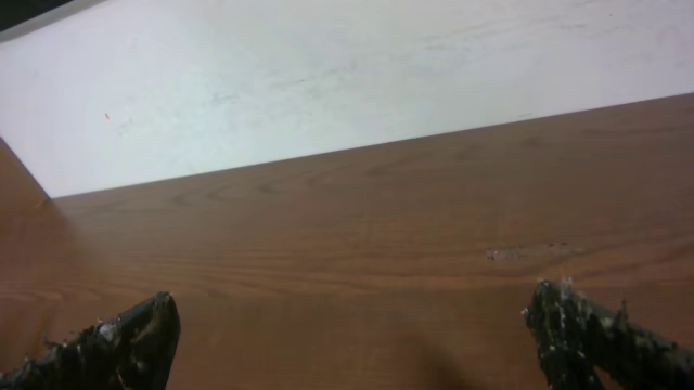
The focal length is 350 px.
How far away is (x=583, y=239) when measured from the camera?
320 millimetres

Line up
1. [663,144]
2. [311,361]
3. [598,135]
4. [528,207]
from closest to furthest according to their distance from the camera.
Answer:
[311,361], [528,207], [663,144], [598,135]

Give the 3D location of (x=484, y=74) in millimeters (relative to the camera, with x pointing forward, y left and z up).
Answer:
(535, -214, 182)

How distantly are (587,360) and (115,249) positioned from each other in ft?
2.133

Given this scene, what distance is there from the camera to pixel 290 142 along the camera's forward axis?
0.670 m

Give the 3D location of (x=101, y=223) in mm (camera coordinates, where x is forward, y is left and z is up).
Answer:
(675, 469, -58)

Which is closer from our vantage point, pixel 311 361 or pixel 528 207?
pixel 311 361

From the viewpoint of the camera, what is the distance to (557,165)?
431 millimetres

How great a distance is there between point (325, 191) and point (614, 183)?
35.7 cm

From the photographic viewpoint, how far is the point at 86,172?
84.4 cm

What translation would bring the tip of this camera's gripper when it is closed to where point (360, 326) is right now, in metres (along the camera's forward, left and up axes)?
(0.213, -0.015, -0.082)

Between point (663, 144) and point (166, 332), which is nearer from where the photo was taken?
point (166, 332)

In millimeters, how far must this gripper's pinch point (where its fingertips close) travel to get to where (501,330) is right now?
223

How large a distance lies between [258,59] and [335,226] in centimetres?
34.1

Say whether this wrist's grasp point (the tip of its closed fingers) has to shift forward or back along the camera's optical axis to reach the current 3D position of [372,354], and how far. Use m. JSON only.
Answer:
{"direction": "forward", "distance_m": 0.186}

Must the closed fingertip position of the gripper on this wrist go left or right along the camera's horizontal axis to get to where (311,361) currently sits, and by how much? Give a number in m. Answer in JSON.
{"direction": "left", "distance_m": 0.026}

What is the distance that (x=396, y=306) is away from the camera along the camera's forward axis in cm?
31.6

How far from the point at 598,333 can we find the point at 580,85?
1.855 feet

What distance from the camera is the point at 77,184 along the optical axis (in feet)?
2.862

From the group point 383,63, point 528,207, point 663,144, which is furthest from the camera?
point 383,63

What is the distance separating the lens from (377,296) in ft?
1.088

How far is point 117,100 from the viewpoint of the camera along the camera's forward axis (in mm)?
715

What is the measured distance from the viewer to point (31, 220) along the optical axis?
814 millimetres

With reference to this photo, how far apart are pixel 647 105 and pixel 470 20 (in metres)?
0.278

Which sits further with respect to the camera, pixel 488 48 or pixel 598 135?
pixel 488 48

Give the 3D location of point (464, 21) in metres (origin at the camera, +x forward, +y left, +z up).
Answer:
(0.505, -0.175, 0.250)

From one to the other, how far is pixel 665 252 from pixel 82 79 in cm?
94.4
